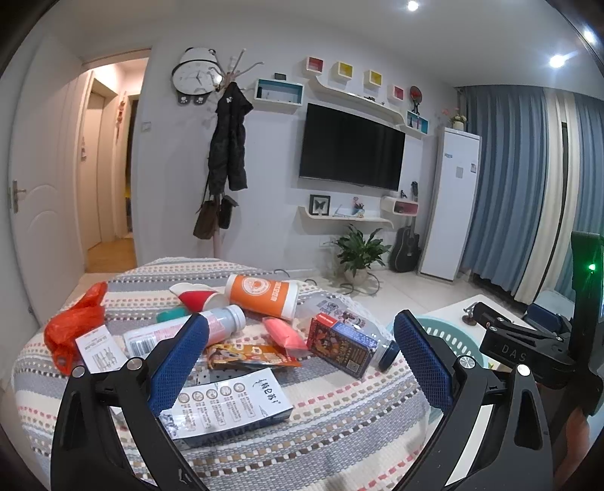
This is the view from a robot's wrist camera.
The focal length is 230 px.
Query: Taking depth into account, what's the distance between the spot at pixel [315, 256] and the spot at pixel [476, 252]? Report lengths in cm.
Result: 208.3
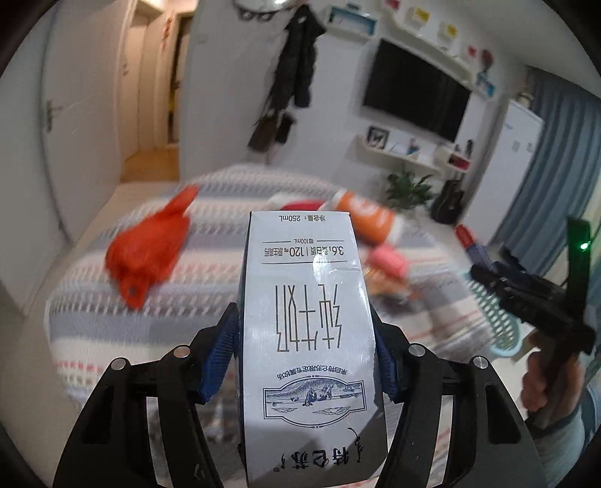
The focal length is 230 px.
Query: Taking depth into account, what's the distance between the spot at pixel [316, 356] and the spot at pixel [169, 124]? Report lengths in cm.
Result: 368.5
